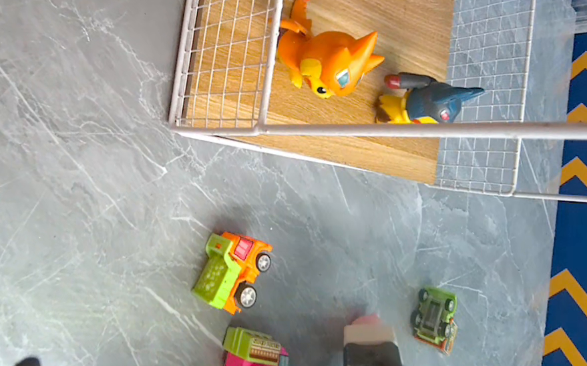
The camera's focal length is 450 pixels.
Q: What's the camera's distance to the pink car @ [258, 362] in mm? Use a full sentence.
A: The pink car @ [258, 362] lies at roughly 304 millimeters from the camera.
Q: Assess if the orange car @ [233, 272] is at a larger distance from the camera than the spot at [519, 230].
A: no
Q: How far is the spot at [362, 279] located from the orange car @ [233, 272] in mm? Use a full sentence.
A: Measured in 3D, the distance from the spot at [362, 279] to the orange car @ [233, 272] is 171 millimeters.
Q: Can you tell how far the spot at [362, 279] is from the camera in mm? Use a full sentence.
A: The z-distance from the camera to the spot at [362, 279] is 421 millimeters.
